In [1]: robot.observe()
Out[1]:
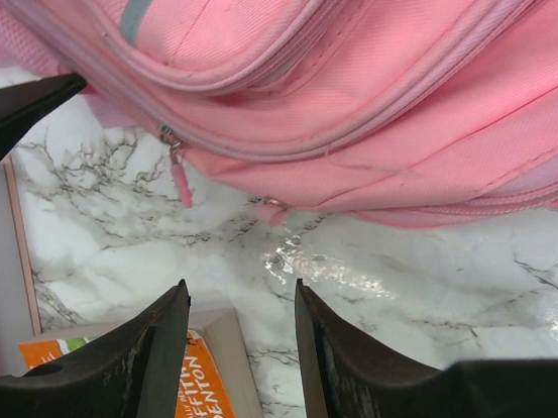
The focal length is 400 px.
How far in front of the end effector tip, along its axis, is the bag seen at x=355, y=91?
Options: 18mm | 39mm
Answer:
39mm
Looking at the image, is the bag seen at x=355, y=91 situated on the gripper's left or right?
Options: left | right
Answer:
right
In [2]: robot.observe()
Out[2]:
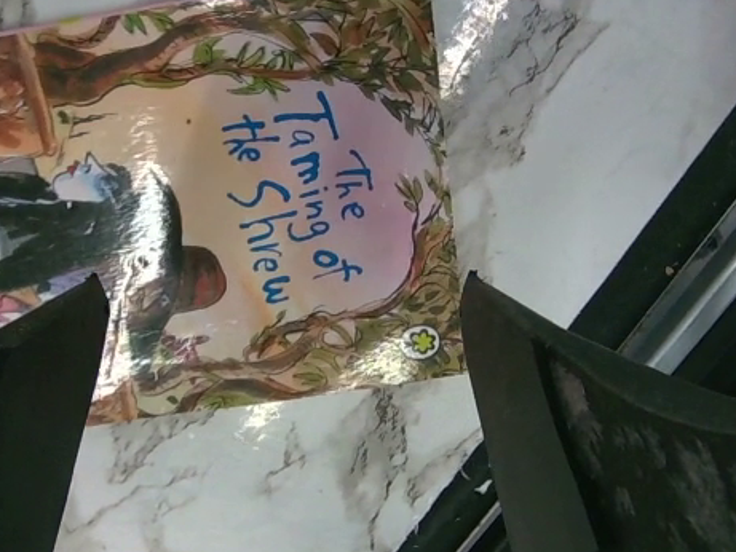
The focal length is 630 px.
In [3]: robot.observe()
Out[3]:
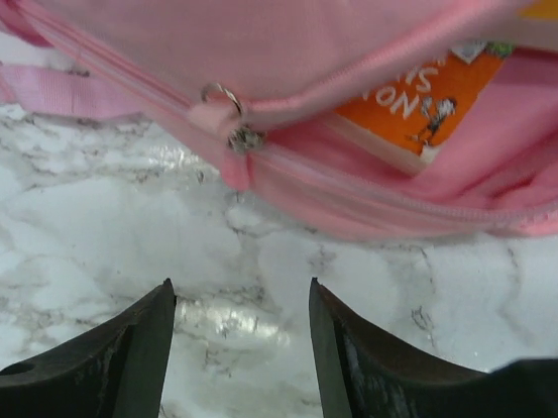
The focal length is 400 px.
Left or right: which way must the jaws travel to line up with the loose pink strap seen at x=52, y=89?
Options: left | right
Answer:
left
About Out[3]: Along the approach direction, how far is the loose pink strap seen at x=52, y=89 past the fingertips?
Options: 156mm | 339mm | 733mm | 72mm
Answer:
156mm
